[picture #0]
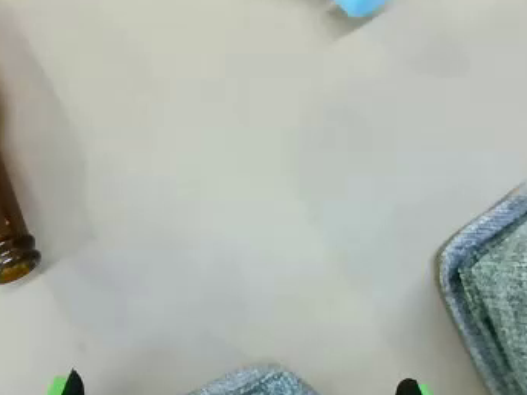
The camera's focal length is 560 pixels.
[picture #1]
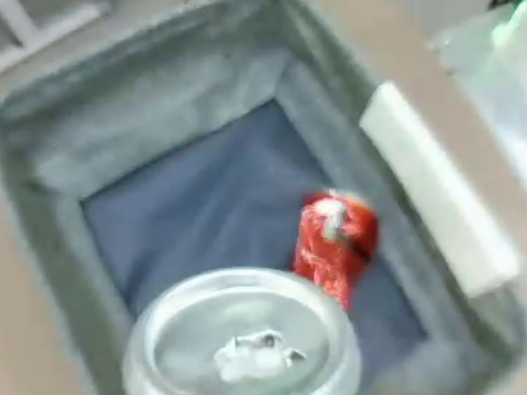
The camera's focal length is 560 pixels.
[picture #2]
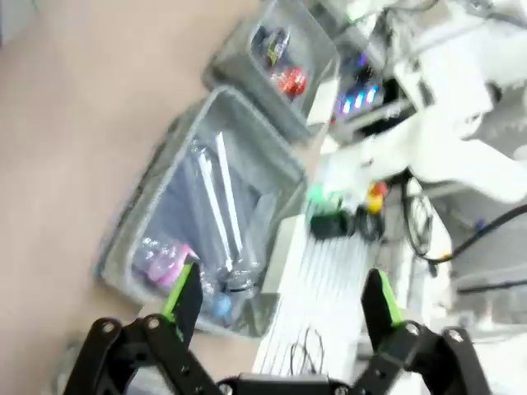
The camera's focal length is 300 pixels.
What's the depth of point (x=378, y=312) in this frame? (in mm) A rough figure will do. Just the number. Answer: 114
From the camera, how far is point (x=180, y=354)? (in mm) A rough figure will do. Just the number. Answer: 79
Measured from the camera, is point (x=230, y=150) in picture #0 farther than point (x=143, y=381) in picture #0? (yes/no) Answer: yes
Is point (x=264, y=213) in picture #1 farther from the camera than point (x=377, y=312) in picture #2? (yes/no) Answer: yes
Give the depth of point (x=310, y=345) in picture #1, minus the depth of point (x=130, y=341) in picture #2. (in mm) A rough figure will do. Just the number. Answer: 22
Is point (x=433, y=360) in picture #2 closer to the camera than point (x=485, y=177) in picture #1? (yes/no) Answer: yes
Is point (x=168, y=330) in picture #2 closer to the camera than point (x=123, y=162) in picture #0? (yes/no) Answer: yes
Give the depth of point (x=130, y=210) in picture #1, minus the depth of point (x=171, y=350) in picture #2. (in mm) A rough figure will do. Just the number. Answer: 313
